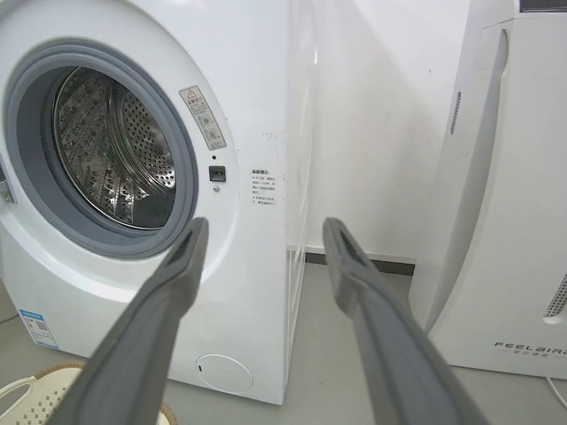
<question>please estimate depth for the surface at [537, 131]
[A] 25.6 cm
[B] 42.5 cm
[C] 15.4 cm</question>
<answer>B</answer>
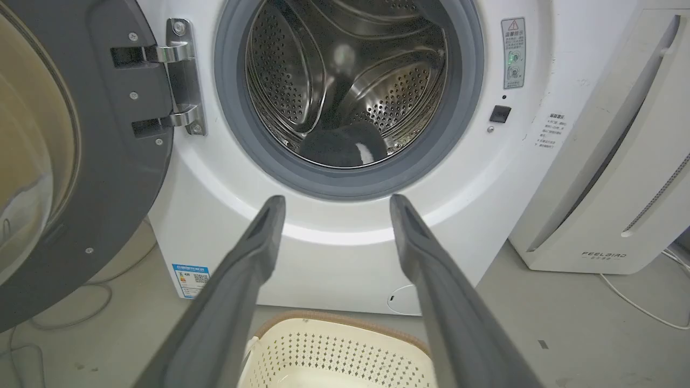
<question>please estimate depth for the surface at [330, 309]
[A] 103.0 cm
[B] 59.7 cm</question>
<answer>B</answer>
